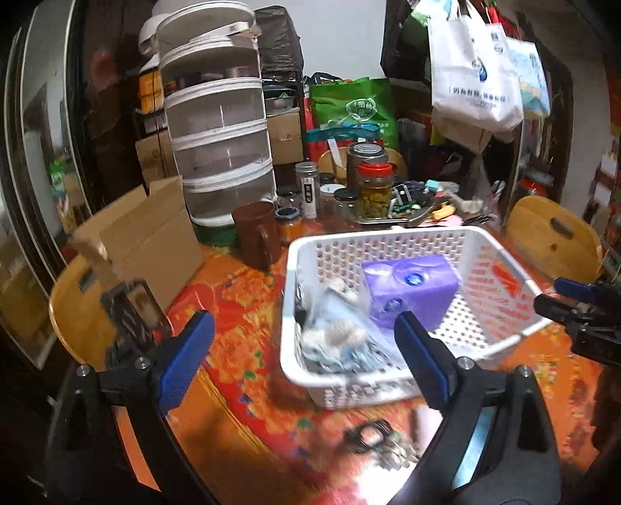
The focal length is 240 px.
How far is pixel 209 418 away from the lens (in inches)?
9.00

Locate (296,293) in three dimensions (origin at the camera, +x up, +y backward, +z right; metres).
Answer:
(-0.049, -0.250, -0.009)

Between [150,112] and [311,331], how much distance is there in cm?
112.8

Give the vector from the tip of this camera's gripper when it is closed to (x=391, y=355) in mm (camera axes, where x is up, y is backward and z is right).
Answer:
(-90, -110, 100)

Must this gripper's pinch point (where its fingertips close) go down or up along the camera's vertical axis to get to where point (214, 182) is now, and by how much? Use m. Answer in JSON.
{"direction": "up", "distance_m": 0.171}

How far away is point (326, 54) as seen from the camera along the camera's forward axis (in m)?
0.98

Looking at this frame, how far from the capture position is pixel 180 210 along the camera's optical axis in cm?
42.1

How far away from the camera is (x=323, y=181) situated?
60.5 cm

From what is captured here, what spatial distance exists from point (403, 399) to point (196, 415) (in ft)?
0.87

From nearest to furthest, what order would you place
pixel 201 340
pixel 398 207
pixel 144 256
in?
1. pixel 201 340
2. pixel 144 256
3. pixel 398 207

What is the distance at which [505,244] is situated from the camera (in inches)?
18.14

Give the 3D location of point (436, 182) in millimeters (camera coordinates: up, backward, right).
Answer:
(204, -664, 424)

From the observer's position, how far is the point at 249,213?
17.96 inches

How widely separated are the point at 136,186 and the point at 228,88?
2.615 feet

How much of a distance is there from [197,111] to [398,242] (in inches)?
17.66

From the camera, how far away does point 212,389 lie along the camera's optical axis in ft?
0.87

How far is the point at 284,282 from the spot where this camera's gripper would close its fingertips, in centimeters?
31.4

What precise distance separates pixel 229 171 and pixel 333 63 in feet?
3.39

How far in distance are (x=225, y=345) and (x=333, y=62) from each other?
4.467 feet

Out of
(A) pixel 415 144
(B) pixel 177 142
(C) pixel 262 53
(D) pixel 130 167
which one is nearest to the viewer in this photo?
(B) pixel 177 142

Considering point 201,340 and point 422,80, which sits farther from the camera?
point 422,80

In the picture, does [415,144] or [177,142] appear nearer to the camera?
[177,142]

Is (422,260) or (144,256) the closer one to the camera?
(422,260)

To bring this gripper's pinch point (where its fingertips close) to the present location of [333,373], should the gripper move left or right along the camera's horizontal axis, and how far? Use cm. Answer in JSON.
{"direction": "right", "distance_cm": 2.9}

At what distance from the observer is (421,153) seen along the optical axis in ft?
3.31

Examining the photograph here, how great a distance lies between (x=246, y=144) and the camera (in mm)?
478

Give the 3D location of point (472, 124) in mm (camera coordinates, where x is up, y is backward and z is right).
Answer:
(377, -530, 518)
